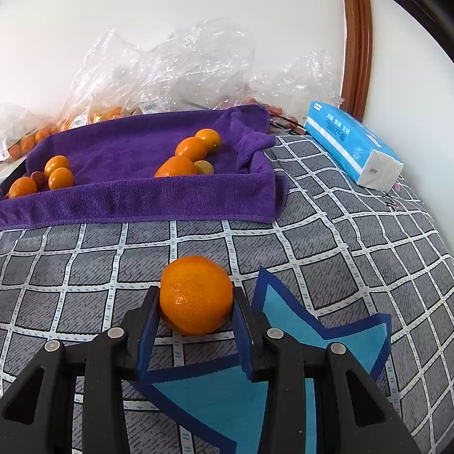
Q1. whats closer to the camera the orange at (196,289) or the purple towel-lined tray
A. the purple towel-lined tray
B. the orange
A1. B

Q2. Please tell me the depth of the blue tissue pack as seen from the camera.
A. 26.5 cm
B. 17.9 cm
C. 58.3 cm
D. 39.3 cm
A2. B

Q3. Do you know how wide the orange at (196,289) is?
A. 7.9 cm
B. 3.6 cm
A3. B

